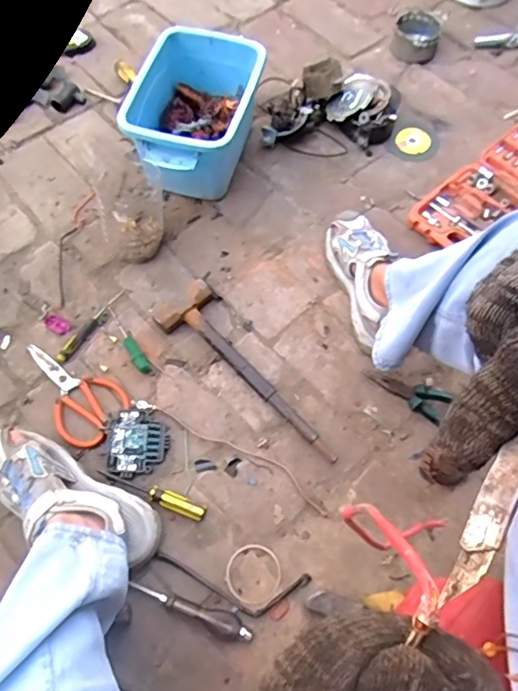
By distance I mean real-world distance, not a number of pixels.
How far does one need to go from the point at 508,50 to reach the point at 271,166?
625 millimetres

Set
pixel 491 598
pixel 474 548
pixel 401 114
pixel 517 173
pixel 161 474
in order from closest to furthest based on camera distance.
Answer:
1. pixel 474 548
2. pixel 491 598
3. pixel 161 474
4. pixel 517 173
5. pixel 401 114

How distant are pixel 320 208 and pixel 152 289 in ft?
1.12

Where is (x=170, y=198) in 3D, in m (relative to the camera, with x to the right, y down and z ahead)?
(-0.165, -0.273, 0.996)

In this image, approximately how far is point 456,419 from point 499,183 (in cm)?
93.1

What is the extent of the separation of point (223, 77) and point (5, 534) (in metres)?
0.86

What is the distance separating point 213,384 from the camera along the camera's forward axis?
84.1cm

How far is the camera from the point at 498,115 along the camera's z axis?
1089mm

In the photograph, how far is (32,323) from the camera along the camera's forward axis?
87.7 cm

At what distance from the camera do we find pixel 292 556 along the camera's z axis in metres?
0.73

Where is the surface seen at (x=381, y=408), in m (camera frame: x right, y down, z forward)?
(0.189, 0.098, 0.827)

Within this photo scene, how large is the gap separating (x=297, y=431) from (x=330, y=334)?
177 mm

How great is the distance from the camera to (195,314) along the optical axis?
86.3 cm

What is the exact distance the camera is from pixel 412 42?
1.16m

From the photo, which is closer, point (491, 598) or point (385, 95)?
point (491, 598)

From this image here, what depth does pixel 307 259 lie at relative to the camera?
3.090 ft

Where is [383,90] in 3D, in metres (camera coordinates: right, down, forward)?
(0.234, -0.480, 1.006)

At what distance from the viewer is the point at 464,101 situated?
1098 millimetres

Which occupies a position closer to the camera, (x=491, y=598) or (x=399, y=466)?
(x=491, y=598)

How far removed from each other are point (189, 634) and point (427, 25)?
4.156 feet

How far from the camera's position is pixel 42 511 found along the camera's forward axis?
0.64 meters

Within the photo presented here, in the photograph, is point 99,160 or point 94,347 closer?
point 94,347

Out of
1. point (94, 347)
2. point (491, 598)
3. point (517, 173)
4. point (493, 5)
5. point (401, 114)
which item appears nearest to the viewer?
point (491, 598)
